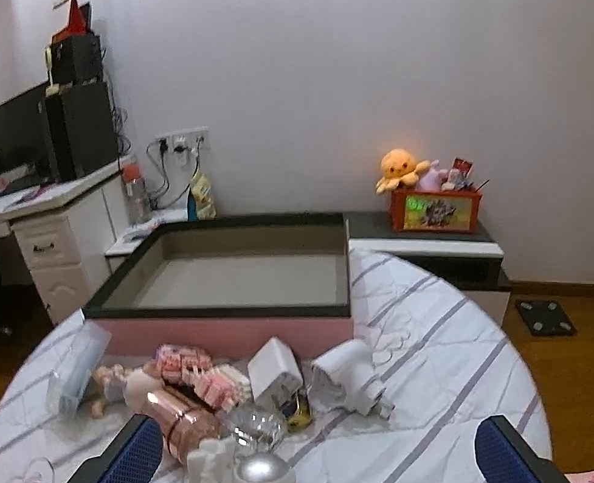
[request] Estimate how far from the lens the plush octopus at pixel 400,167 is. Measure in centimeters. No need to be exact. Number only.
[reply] 130
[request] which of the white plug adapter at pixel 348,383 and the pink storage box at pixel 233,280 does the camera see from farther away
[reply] pink storage box
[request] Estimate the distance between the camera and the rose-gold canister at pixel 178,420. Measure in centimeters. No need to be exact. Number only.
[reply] 24
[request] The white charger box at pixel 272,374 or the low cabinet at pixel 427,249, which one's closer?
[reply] white charger box
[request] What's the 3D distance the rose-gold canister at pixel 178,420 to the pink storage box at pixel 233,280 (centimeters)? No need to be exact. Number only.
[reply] 26
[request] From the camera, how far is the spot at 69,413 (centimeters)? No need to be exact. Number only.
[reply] 26
